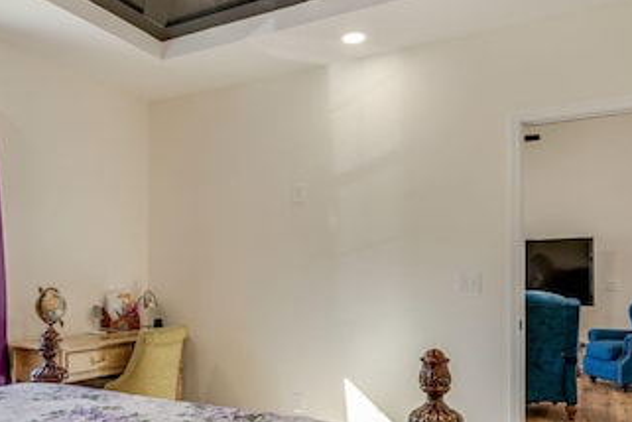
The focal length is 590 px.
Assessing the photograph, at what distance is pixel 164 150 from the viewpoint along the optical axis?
435 centimetres

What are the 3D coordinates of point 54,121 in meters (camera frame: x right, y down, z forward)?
(-1.63, -0.55, 3.62)

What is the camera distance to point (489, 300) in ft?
10.7

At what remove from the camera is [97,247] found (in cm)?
384

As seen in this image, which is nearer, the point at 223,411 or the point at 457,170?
the point at 223,411

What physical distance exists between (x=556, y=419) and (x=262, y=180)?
9.71 feet

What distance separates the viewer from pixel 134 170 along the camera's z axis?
4.27 metres

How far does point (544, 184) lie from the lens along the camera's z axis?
27.3 ft

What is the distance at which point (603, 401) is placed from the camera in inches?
212

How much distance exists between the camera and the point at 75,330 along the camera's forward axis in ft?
11.8

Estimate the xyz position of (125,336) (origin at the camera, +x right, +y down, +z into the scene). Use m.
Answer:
(-1.21, 0.79, 3.59)

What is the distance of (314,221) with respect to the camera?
12.4 feet

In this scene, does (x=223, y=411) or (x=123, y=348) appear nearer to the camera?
(x=223, y=411)

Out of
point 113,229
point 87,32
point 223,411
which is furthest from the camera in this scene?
point 113,229

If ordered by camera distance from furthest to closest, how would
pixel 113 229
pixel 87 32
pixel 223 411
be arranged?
pixel 113 229 → pixel 87 32 → pixel 223 411

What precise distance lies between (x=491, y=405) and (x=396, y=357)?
0.56 metres

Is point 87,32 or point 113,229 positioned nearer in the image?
point 87,32

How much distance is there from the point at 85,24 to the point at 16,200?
1.05 meters

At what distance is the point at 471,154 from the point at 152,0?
1954 millimetres

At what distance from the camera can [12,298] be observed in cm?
319

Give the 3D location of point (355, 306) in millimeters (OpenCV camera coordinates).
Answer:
(227, 585, 3581)

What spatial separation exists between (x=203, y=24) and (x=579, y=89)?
2.03 m

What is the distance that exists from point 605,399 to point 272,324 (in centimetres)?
344
